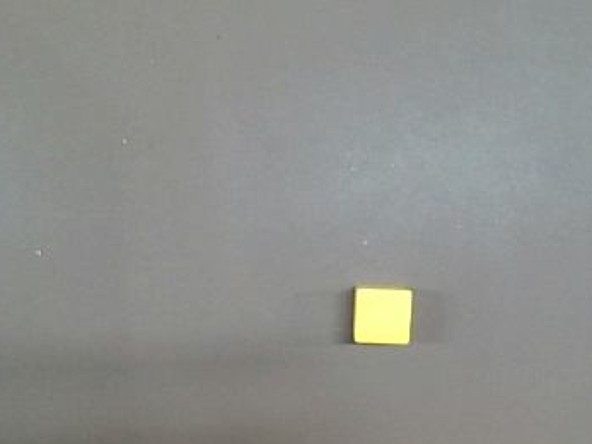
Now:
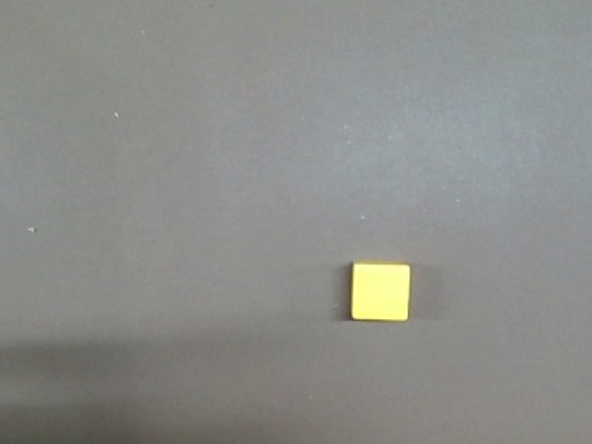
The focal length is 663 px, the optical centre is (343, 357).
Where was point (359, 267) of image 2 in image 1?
[361, 291]
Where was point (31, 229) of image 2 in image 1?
[38, 252]
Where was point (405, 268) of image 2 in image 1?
[407, 293]
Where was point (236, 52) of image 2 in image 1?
[242, 81]
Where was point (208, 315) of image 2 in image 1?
[212, 337]
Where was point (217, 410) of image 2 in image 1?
[220, 432]
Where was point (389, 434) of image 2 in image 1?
out of view
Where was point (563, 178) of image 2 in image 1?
[562, 205]
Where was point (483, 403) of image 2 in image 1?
[484, 427]
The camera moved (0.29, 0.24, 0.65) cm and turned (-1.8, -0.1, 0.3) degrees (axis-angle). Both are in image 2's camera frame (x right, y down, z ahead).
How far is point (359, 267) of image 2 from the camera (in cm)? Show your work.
Same point in image 1: (361, 291)
Lens distortion: small
Corrected for the turn = (361, 291) rotated by (1.8, 0.1, -0.3) degrees = (362, 270)
Shift in x = 362 − 359 = 3 px, too small to triangulate
Depth ≈ 60.7 cm
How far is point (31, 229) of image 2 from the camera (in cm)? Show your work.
Same point in image 1: (38, 252)
Lens distortion: small
Corrected for the turn = (38, 252) rotated by (1.8, 0.1, -0.3) degrees = (37, 232)
Shift in x = 37 − 31 = 6 px, too small to triangulate
Depth ≈ 62.6 cm
